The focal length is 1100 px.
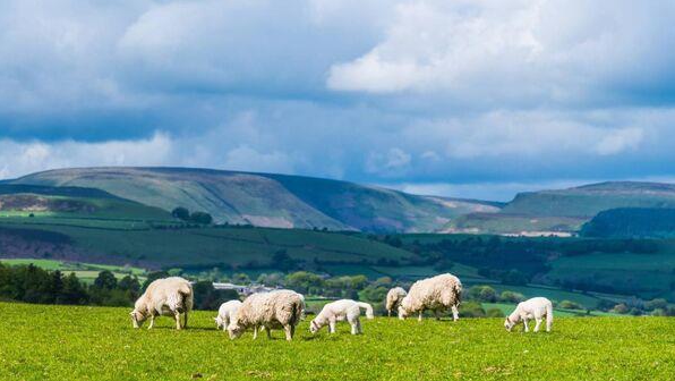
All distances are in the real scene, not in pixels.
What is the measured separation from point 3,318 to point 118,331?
8234 millimetres

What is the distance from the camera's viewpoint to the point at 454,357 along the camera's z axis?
3494cm

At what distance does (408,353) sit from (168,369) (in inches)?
319

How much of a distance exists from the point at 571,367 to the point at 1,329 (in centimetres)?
2362

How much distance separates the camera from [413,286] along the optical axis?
1987 inches

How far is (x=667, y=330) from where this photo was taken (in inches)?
1761

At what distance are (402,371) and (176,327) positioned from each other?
17.0 metres

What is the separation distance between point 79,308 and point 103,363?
940 inches

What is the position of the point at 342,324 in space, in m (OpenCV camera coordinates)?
(0.22, 5.77, 47.41)

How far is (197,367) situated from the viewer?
1294 inches

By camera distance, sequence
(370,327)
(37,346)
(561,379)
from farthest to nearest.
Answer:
(370,327) > (37,346) > (561,379)

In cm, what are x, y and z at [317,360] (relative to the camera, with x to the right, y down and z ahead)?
(-62, 526, 3425)

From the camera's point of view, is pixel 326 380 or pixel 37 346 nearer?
pixel 326 380

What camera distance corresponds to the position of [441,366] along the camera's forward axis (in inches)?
1300

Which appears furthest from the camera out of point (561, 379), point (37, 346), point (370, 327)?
point (370, 327)

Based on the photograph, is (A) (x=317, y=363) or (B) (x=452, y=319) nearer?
(A) (x=317, y=363)

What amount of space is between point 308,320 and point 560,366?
19700 mm

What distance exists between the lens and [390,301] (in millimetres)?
54656

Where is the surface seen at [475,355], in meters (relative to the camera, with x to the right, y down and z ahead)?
(4.40, 5.28, 35.31)

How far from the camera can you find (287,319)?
3984 cm

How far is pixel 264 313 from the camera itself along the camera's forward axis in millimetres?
40344

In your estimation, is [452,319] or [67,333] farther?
[452,319]

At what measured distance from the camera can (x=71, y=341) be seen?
1560 inches
